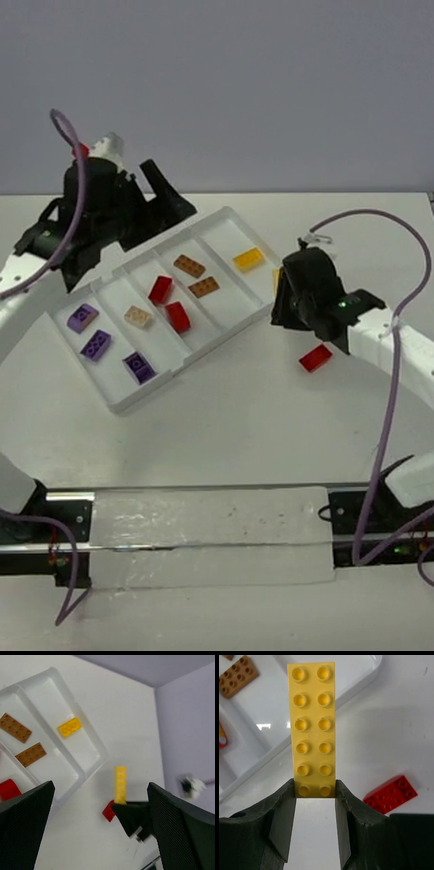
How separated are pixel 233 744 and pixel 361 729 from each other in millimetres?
204

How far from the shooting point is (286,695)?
25.2 centimetres

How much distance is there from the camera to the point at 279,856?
90mm

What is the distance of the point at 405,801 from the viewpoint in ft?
0.748

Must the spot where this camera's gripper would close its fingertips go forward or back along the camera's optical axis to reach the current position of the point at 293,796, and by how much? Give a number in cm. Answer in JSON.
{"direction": "back", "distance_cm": 2.0}

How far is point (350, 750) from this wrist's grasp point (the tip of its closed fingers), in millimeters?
114

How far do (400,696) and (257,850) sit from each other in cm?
23.5

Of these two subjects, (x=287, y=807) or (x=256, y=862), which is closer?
(x=256, y=862)

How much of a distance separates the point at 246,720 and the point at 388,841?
28.4 cm

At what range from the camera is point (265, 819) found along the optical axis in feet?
0.233

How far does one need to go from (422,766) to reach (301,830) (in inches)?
8.01

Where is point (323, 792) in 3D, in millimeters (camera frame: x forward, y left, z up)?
(131, 3, -22)

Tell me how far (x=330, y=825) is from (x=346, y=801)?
0.192 metres

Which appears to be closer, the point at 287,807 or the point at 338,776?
the point at 287,807

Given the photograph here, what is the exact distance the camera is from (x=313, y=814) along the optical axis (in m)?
0.275

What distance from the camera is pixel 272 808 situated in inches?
3.27

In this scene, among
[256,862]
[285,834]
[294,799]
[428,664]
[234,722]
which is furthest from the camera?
[234,722]

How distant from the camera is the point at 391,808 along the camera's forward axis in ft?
0.757

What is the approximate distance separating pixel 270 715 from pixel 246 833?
9.32 inches

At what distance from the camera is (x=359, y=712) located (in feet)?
0.786

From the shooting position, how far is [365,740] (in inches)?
9.59

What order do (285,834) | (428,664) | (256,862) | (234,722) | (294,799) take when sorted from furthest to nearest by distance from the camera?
(234,722), (428,664), (294,799), (285,834), (256,862)

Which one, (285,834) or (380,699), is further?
(380,699)

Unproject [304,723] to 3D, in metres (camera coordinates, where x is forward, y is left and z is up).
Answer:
(0.119, 0.015, 0.026)

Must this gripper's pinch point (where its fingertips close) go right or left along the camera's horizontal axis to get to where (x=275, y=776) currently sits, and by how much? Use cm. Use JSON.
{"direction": "left", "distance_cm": 7.2}

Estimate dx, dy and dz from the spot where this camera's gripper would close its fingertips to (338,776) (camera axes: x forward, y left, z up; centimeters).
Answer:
(10.9, -2.6, -0.2)

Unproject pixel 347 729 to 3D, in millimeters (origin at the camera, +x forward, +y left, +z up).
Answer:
(246, -29, 45)
